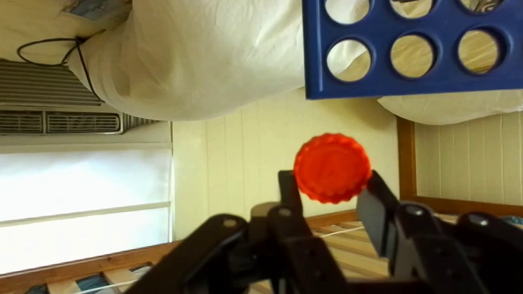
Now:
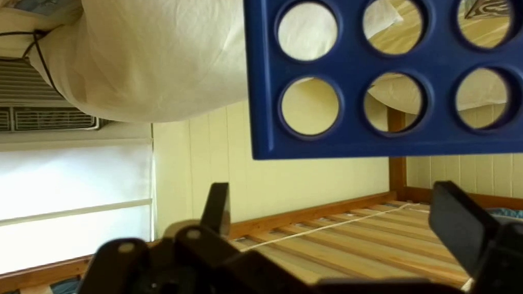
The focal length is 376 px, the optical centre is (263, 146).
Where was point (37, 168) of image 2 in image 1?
[65, 169]
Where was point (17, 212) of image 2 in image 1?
[46, 210]
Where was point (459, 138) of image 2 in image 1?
[461, 78]
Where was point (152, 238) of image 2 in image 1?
[169, 239]
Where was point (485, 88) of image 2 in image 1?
[493, 97]
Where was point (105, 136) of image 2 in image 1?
[128, 140]
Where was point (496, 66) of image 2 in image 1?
[487, 26]
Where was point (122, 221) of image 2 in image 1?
[142, 223]
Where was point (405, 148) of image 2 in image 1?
[422, 88]
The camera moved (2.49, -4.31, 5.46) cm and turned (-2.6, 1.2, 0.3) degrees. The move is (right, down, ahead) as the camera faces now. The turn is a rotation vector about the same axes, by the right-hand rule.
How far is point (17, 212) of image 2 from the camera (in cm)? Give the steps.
In image 1: (46, 210)
Lens distortion: small
Without the rotation = (46, 210) rotated by (2.6, -1.2, -0.3) degrees = (37, 194)
Disparity in x = 37 - 17 = 20 px
Pixels from centre = 37 - 263 = -226 px
Depth = (focal length * move right - pixels from centre * move ahead) / disparity = (376 * 2.49 - (-226) * 5.46) / 20 = (936.24 - (-1233.96)) / 20 = 2170.2 / 20 = 108.5 cm
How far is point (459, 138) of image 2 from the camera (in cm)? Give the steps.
In image 1: (461, 78)
Lens distortion: small
Without the rotation = (461, 78) rotated by (2.6, -1.2, -0.3) degrees = (452, 60)
Disparity in y = 60 - 138 = -78 px
Pixels from centre = 60 - 146 = -86 px
Depth = (focal length * move down - pixels from centre * move ahead) / disparity = (376 * (-4.31) - (-86) * 5.46) / (-78) = (-1620.56 - (-469.56)) / (-78) = -1151 / (-78) = 14.8 cm
